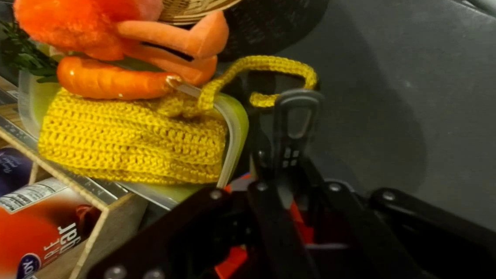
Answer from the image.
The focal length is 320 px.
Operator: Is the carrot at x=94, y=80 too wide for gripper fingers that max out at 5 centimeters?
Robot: No
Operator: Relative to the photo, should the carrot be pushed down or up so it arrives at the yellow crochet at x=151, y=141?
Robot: Down
